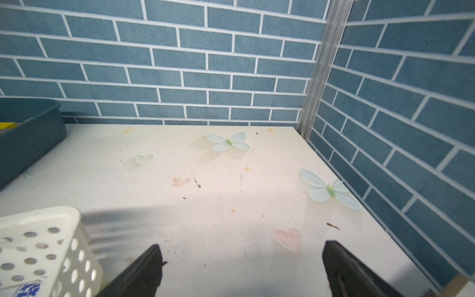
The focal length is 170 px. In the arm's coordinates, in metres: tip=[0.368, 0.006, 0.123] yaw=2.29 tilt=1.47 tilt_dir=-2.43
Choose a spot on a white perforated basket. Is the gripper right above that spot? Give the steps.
White perforated basket: pixel (47, 255)
Where the gripper would land: below the image
Offset right in the image: about -0.170 m
Offset up in the image: about 0.026 m
Image right, in the arm's axes = (cos(yaw), sin(yaw)) = (cos(2.29), sin(2.29)) = (-0.659, 0.752)
Image up, in the arm's axes = (-sin(yaw), cos(yaw)) = (-0.752, -0.659)
Move = offset right * image right + offset up * image up = -0.170 * (-0.659, 0.752) + 0.026 * (-0.752, -0.659) = (0.092, -0.145) m
Target = tip + move = (0.368, 0.006) + (0.092, -0.145) = (0.460, -0.139) m
Distance to move = sqrt(0.092^2 + (-0.145)^2) = 0.172 m
Lined up (within 0.02 m)? 0.172 >= 0.02, so no
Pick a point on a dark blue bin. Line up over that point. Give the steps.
Dark blue bin: pixel (50, 128)
Where the gripper would land: below the image
Offset right in the image: about -0.367 m
Offset up in the image: about 0.240 m
Image right, in the arm's axes = (cos(yaw), sin(yaw)) = (cos(2.29), sin(2.29)) = (-0.659, 0.752)
Image up, in the arm's axes = (-sin(yaw), cos(yaw)) = (-0.752, -0.659)
Move = offset right * image right + offset up * image up = -0.367 * (-0.659, 0.752) + 0.240 * (-0.752, -0.659) = (0.061, -0.434) m
Target = tip + move = (0.368, 0.006) + (0.061, -0.434) = (0.429, -0.428) m
Distance to move = sqrt(0.061^2 + (-0.434)^2) = 0.438 m
Already lined up (within 0.02 m)? 0.438 >= 0.02, so no
